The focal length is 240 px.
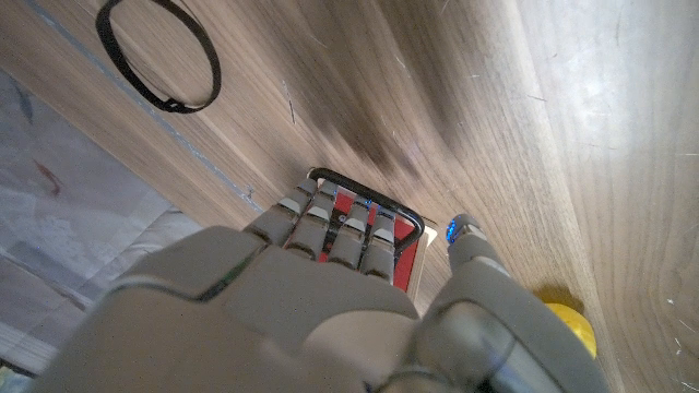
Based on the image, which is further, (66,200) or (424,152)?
(66,200)

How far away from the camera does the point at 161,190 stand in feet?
1.60

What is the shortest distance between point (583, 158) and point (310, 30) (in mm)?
194

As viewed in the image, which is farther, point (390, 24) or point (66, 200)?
point (66, 200)

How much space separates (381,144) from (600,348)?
1.123ft

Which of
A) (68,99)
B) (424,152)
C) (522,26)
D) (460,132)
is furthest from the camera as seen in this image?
(68,99)

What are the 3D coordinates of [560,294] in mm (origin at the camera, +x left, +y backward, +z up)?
(-211, -247, -84)

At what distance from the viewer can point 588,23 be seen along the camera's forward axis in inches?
4.52

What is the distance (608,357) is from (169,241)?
72.7 centimetres

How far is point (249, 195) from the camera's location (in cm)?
35.9

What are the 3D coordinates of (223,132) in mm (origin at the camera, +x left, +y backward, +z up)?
(150, -280, 77)

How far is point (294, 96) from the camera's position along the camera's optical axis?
207 mm

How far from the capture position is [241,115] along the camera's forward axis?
0.25 metres

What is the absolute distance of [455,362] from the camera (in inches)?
2.04

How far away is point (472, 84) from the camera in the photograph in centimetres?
15.0

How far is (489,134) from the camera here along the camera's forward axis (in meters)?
0.17

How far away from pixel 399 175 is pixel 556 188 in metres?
0.12

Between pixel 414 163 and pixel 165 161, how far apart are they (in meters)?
0.40

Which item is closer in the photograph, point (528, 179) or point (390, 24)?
point (390, 24)

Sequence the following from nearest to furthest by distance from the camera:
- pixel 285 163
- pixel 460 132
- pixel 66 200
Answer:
pixel 460 132, pixel 285 163, pixel 66 200

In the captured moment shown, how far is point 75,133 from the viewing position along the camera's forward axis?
0.43 m

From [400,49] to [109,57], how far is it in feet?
1.06

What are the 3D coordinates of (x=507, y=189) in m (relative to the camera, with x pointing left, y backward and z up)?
(-0.120, -0.189, 0.011)
